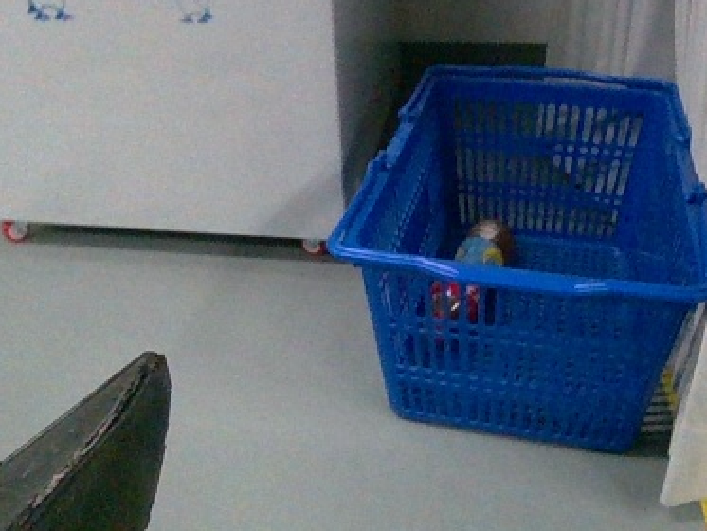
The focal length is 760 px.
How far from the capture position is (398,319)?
2.327 feet

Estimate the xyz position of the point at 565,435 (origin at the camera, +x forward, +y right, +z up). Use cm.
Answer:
(74.0, 20.9, -16.7)

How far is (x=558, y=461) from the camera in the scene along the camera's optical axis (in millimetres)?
742

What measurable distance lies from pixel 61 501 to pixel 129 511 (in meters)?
0.015

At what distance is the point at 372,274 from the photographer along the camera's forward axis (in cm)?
66.7

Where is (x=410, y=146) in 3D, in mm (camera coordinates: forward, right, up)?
(800, 61, 127)

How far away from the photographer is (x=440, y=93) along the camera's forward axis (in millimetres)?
923

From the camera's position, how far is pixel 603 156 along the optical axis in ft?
3.029

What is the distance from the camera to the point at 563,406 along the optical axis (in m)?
0.715

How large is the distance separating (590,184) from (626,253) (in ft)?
0.327

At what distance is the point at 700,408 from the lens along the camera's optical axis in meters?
0.600

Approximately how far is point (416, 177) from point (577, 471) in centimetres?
34.3

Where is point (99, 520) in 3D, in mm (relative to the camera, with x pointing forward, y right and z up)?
(85, -27, -27)

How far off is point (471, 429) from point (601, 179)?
1.247ft

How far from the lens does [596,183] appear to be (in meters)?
0.947

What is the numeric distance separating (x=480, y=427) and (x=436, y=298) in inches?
6.12

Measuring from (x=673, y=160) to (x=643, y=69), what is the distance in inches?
11.09

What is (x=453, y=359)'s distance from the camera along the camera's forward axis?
72.1 centimetres
